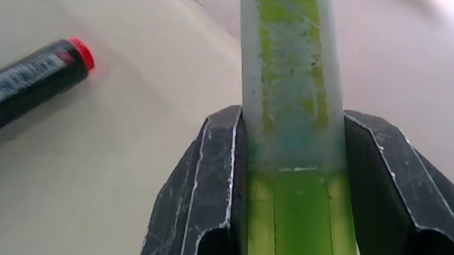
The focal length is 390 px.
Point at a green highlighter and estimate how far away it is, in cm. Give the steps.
Location: (288, 79)
Opposite edges: (243, 108), (342, 106)
Size in the image = √((342 − 243)² + (108 − 106)²) = 99 px
True size ≈ 2.3 cm
Depth = focal length × true size ÷ size in the image = 390 × 2.3 ÷ 99 = 9.1 cm
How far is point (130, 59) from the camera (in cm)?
18.6
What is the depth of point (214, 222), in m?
0.058
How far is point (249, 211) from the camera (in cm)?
8.1
